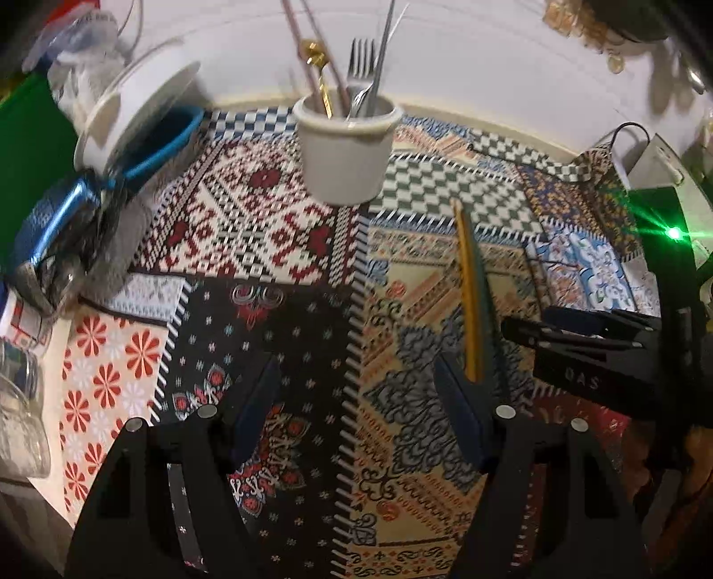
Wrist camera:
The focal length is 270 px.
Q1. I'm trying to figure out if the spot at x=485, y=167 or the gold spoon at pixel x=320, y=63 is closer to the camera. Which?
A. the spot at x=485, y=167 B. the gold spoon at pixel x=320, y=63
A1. B

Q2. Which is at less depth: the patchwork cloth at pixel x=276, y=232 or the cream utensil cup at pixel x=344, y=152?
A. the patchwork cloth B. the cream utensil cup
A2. B

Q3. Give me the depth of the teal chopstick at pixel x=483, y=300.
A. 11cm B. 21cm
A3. B

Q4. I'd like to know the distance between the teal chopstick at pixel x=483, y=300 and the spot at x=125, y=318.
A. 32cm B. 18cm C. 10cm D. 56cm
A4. A

